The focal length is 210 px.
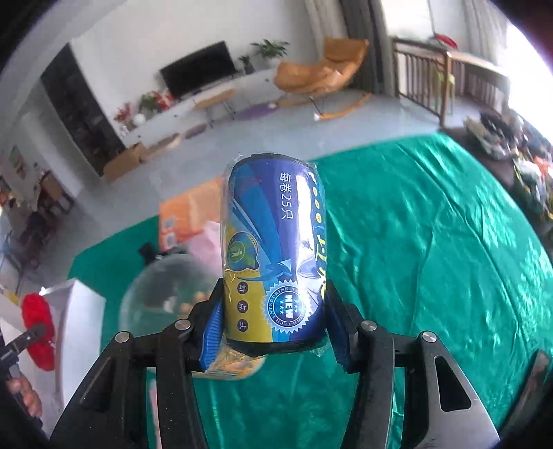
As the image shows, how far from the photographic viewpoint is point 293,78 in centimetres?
157.2

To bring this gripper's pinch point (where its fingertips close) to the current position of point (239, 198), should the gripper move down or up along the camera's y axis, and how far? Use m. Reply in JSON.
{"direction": "up", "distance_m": 0.052}

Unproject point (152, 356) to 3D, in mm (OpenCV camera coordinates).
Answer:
(-47, 49, 61)

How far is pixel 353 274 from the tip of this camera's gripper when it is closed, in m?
0.18

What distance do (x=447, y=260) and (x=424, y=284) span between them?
59 millimetres

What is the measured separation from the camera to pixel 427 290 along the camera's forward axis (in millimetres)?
221

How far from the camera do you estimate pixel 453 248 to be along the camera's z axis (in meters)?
0.24

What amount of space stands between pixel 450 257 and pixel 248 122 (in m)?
2.21

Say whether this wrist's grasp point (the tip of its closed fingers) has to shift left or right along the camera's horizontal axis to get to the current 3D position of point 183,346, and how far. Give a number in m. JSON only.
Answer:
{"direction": "left", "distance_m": 0.034}

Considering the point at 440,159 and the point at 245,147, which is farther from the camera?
the point at 245,147

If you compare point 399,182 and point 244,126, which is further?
point 244,126

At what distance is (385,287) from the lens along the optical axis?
0.799 ft

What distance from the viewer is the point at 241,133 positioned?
6.275ft

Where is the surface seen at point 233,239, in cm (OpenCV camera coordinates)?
(-1.9, 0.5, 10.1)

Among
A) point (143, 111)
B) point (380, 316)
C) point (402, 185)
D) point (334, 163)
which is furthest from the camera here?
point (143, 111)

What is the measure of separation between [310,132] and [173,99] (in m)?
1.94

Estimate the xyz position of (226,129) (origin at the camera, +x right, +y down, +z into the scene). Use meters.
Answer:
(-0.506, -1.078, 2.087)

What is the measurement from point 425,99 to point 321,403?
2.35 metres

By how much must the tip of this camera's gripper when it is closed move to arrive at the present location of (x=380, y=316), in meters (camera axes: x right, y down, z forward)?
(0.131, 0.072, 0.094)

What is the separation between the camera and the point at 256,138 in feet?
5.82

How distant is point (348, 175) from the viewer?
387 millimetres

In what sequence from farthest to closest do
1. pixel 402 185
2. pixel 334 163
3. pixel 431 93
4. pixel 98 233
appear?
pixel 98 233 > pixel 431 93 > pixel 334 163 > pixel 402 185

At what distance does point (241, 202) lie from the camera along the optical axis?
0.334ft

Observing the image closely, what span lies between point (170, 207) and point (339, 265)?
397 millimetres

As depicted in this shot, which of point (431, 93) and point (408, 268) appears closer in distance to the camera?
point (408, 268)

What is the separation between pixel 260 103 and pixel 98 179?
9.835 feet

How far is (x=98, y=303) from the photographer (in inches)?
14.08
